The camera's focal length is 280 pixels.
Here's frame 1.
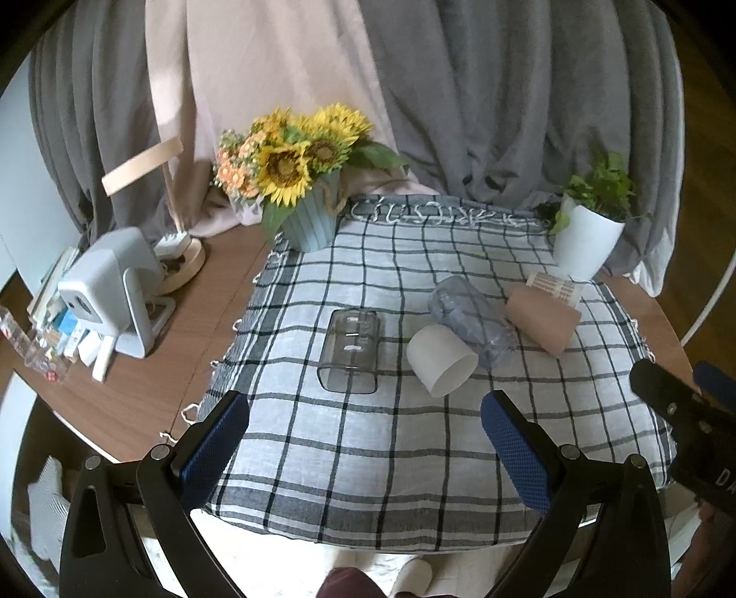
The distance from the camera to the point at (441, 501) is 235 mm.
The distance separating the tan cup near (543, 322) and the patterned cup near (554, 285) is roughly 87 mm.
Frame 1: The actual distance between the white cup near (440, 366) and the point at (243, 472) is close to 251 mm.
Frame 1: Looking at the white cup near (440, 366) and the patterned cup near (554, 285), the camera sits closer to the white cup.
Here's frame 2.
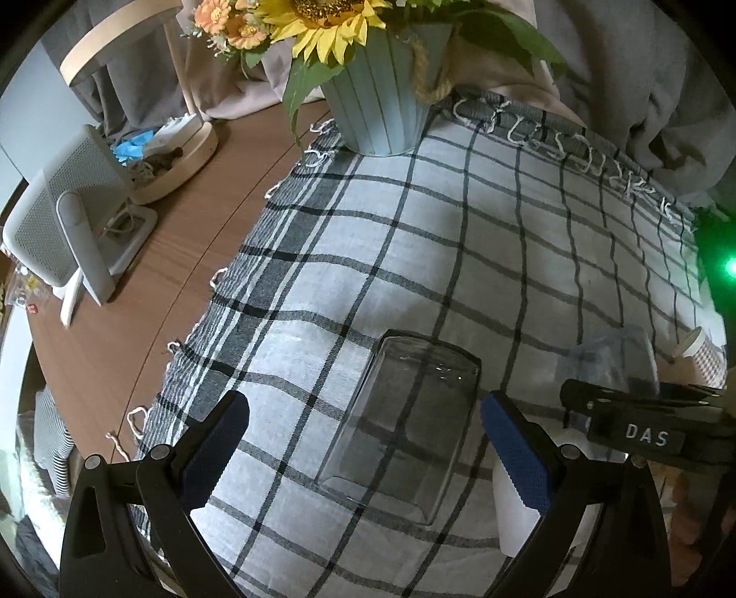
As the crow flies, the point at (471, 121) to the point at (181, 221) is 397 mm.
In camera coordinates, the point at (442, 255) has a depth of 224 mm.
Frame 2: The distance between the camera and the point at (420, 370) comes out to 188 mm.
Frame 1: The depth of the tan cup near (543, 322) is 327 mm.
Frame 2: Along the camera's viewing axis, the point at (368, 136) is 258 mm out.
